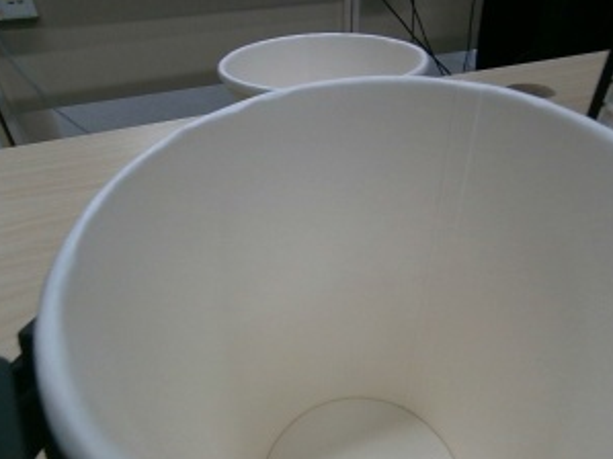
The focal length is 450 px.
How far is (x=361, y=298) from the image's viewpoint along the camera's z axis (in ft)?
0.467

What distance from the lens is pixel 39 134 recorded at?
1539mm

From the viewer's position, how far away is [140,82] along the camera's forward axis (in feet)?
5.008

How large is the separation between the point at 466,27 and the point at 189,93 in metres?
1.092

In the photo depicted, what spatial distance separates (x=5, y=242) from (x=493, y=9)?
151.2cm

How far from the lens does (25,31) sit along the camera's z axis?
1355 millimetres

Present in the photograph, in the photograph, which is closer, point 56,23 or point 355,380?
point 355,380

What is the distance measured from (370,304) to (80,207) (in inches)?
9.55

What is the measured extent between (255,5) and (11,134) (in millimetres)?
919

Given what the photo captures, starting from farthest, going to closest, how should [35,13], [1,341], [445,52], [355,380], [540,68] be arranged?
[445,52] → [35,13] → [540,68] → [1,341] → [355,380]

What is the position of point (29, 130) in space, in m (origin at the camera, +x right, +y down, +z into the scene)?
(-0.951, -0.342, 1.521)

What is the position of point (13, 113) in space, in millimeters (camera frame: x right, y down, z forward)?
(-971, -384, 1465)

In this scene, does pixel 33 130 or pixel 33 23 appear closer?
pixel 33 23

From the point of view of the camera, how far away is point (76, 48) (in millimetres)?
1415

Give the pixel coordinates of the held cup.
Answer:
(384,281)

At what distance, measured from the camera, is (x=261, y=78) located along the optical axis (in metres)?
0.210

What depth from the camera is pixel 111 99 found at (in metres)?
1.527

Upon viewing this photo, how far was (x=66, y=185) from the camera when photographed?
0.332 m
